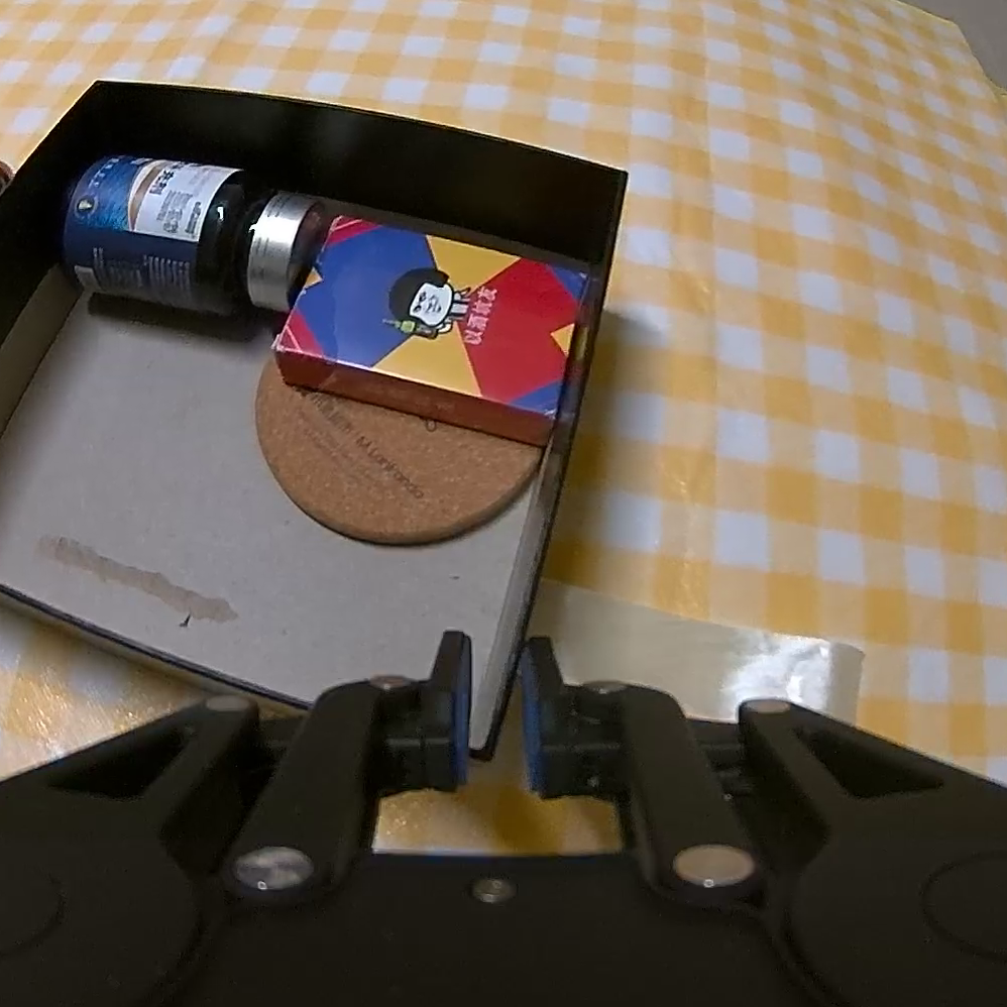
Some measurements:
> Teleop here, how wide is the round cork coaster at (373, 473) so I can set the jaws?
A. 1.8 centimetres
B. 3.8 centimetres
B.
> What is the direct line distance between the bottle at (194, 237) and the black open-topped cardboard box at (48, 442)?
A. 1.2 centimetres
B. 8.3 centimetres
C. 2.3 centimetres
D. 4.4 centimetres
B.
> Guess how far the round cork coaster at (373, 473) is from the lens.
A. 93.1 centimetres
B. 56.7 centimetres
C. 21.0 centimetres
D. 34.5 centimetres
C.
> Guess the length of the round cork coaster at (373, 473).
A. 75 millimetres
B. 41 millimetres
A.
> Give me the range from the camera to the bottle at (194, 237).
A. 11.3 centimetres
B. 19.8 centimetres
B.
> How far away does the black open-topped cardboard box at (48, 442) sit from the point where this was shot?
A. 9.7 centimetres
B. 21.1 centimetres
B.
